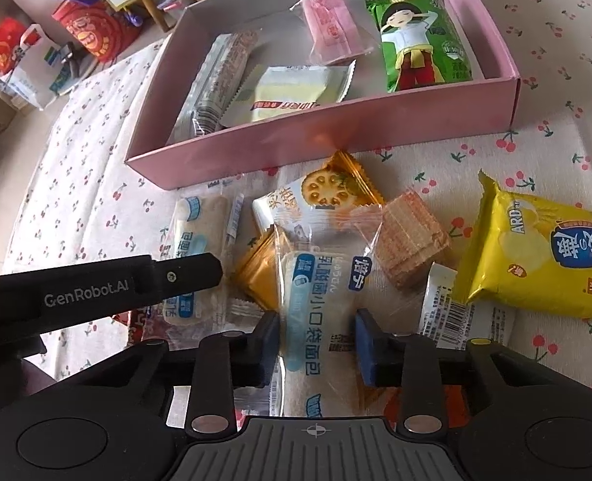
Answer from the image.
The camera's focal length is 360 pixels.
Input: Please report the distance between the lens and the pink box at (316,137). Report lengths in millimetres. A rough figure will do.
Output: 206 mm.
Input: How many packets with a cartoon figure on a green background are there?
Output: Just one
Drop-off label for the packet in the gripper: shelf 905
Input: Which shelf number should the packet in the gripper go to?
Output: The packet should go to shelf 905.
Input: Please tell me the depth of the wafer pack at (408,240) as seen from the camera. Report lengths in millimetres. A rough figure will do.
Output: 166 mm.
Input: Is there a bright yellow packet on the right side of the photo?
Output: Yes, there is
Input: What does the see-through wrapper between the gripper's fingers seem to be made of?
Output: Clear plastic
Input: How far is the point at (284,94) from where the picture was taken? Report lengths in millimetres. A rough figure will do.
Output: 234 mm.
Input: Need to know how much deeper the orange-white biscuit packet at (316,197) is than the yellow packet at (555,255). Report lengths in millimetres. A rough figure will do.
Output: 70 mm.
